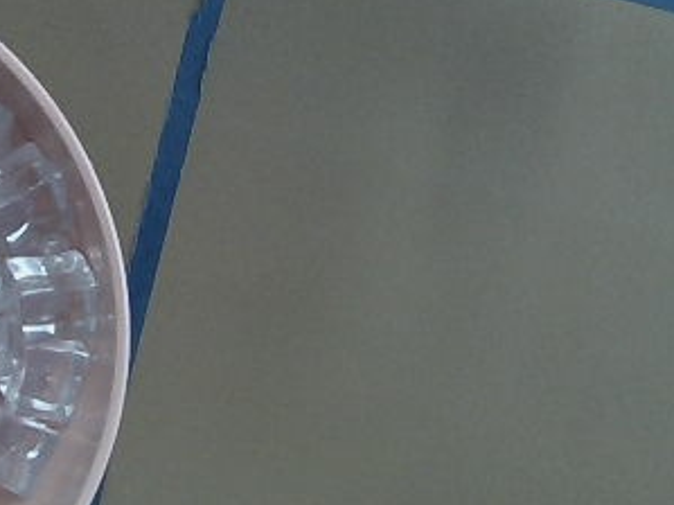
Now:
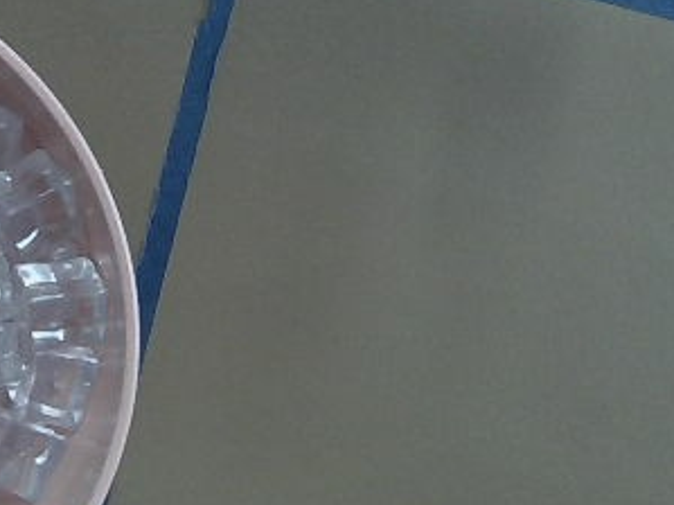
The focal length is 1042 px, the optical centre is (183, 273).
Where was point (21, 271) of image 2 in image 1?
[11, 265]
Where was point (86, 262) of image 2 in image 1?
[77, 255]
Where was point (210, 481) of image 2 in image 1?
[204, 475]
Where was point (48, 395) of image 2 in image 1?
[39, 389]
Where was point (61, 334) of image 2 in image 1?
[53, 328]
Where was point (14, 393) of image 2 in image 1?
[5, 387]
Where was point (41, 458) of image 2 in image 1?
[33, 453]
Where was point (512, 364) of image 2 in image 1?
[507, 357]
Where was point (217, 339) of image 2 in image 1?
[210, 333]
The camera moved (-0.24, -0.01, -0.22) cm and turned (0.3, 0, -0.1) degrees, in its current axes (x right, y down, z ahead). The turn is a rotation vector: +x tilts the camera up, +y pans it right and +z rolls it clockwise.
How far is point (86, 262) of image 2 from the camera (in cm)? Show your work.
Match in image 1: (77, 255)
Lens distortion: small
With the camera's turn undone = (77, 255) rotated by (-0.3, 0, 0.1) degrees = (77, 260)
Shift in x = 77 - 86 = -9 px, too small to triangulate
Depth ≈ 31.4 cm
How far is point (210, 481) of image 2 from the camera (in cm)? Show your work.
Match in image 1: (204, 475)
Lens distortion: small
With the camera's turn undone = (204, 475) rotated by (-0.3, 0, 0.1) degrees = (204, 481)
Shift in x = 204 - 210 = -6 px, too small to triangulate
Depth ≈ 37.0 cm
